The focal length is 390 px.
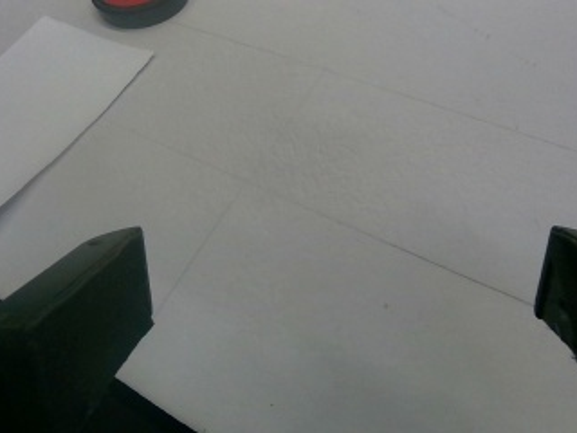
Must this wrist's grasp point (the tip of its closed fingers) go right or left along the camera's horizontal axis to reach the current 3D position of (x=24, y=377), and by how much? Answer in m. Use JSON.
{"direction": "left", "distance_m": 0.053}

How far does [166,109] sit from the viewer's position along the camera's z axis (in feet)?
0.784

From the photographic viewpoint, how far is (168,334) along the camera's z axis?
0.175 metres

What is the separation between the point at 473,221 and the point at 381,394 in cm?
9.2

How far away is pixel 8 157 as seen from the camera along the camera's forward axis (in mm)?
233

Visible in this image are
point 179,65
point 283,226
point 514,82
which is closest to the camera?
point 283,226

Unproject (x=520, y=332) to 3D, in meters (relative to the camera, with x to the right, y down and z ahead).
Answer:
(0.098, 0.049, 0.160)

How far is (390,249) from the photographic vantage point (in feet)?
0.601

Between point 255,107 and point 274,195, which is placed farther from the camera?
point 255,107

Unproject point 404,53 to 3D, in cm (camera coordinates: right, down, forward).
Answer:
(7.4, -10.3, 24.3)

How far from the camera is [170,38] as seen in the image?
0.270 m

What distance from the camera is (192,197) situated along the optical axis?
0.208m

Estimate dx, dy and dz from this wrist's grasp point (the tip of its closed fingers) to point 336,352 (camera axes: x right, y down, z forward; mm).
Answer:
(6, 51, 53)

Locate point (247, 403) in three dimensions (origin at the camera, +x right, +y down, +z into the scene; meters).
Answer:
(-0.016, 0.075, 0.159)

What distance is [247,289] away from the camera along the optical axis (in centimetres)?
18.1

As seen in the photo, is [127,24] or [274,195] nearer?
[274,195]

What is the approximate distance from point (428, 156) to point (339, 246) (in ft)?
0.232

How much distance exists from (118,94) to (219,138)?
3.06 inches

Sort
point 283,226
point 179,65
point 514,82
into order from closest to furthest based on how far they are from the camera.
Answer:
point 283,226 → point 514,82 → point 179,65

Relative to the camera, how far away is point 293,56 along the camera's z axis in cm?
25.1

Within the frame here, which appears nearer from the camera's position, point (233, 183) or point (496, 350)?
point (496, 350)

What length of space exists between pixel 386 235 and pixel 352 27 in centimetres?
15.3

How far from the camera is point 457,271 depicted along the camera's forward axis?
175mm

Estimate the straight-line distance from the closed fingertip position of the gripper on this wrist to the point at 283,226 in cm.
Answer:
8.4

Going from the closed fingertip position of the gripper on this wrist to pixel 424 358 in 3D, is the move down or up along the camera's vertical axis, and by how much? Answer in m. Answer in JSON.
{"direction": "down", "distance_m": 0.052}

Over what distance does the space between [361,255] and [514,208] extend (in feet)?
0.262

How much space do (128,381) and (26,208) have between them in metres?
0.114
